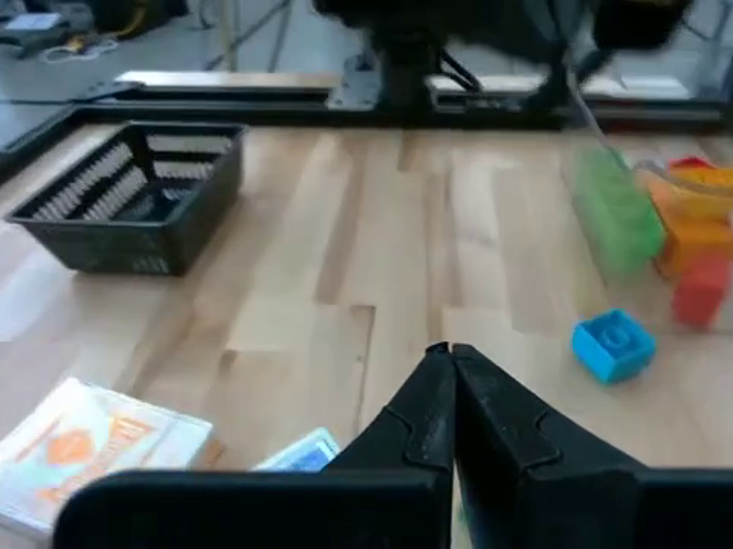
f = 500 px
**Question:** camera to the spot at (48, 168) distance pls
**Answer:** about 49.9 centimetres

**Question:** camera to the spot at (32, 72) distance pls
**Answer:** about 351.5 centimetres

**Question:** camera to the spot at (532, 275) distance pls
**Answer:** about 34.1 centimetres

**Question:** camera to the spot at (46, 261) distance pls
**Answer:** about 38.2 centimetres

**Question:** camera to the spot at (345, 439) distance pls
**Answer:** about 25.1 centimetres

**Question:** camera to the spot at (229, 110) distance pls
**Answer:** about 56.1 centimetres

